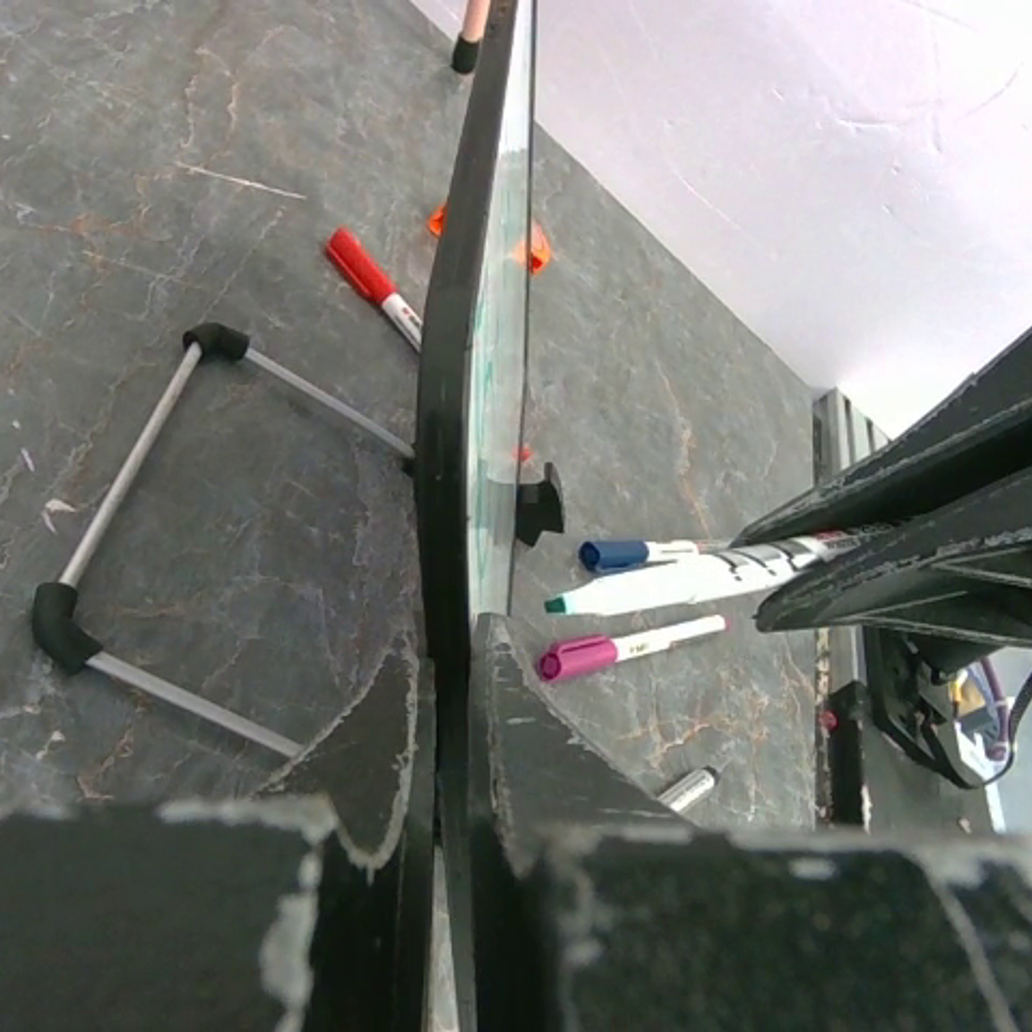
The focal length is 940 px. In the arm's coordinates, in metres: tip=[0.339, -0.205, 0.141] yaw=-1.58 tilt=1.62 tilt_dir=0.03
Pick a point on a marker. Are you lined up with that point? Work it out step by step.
Marker: at (592, 654)
Where the gripper would land if lowered vertically: (163, 902)
Offset right in the image ≈ 0.150 m
Offset up in the image ≈ 0.131 m
Image right, in the arm's axes = (cos(yaw), sin(yaw)) = (cos(-1.58), sin(-1.58)) = (-0.009, -1.000)
Image up, in the arm's axes = (-sin(yaw), cos(yaw)) = (1.000, -0.009)
Move = offset right * image right + offset up * image up = 0.150 * (-0.009, -1.000) + 0.131 * (1.000, -0.009) = (0.130, -0.151) m
Target = tip + move = (0.339, -0.205) + (0.130, -0.151) = (0.469, -0.356) m
Length of the move = sqrt(0.130^2 + (-0.151)^2) = 0.199 m
Lined up (within 0.02 m)? 0.199 >= 0.02, so no
